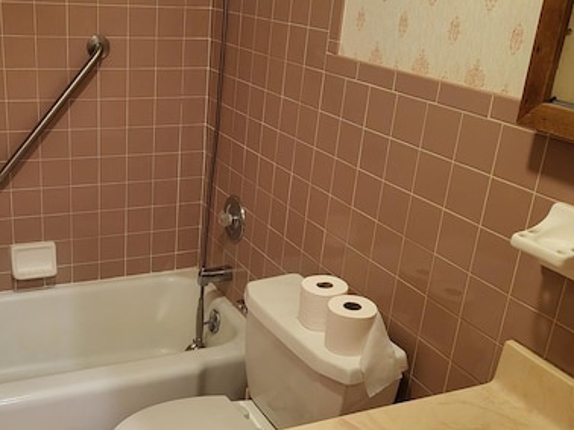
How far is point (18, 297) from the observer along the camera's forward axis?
7.92 ft

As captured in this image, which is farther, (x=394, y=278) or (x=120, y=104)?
(x=120, y=104)

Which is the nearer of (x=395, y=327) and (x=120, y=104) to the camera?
(x=395, y=327)

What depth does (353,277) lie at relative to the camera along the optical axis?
1.78 metres

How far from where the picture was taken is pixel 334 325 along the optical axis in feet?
4.83

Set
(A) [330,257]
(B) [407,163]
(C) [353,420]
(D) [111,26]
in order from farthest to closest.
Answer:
(D) [111,26] → (A) [330,257] → (B) [407,163] → (C) [353,420]

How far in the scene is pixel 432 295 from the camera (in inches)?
60.4

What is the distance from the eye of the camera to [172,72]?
2448mm

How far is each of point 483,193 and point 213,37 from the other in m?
1.39

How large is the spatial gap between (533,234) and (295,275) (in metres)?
0.79

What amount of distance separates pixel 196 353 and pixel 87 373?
0.35 meters

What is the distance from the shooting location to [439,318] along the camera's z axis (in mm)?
1520

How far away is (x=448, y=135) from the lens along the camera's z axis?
4.76 ft

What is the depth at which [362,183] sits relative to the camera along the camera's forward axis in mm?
1723

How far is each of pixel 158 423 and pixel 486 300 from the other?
89cm

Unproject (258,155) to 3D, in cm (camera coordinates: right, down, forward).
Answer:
(-9, -19, 221)

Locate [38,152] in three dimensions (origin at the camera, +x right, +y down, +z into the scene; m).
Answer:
(-0.87, -0.22, 2.31)

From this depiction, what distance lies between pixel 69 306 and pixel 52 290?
9cm

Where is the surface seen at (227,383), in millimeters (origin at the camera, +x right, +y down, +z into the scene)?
(-197, 554, 2191)

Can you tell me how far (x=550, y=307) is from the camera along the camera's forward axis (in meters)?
1.27

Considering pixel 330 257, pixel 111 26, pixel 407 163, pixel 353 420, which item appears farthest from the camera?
pixel 111 26

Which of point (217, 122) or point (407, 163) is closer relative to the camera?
point (407, 163)

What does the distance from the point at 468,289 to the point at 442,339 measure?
15 cm
